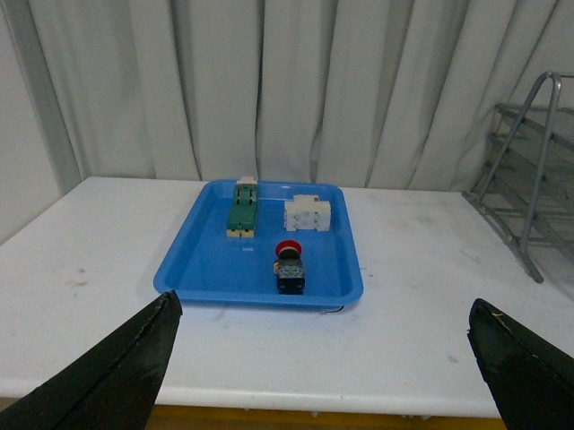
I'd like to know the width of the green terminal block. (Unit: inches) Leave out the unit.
1.7
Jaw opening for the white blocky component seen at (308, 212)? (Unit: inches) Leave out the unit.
3.0
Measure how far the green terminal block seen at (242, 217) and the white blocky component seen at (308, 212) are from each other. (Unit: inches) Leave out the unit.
4.2
